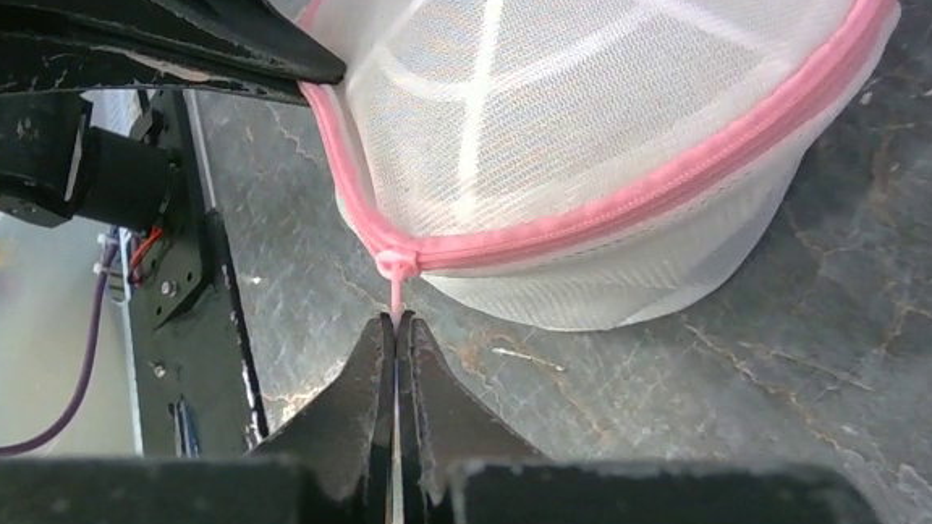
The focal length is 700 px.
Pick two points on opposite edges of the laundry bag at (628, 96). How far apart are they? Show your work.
Real span ≈ 13.6 cm
Endpoints: (305, 96), (851, 96)
Span in the image = 851 - 305 = 546 px
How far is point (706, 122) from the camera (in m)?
0.14
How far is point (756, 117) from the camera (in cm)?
13.2
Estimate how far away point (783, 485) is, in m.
0.03
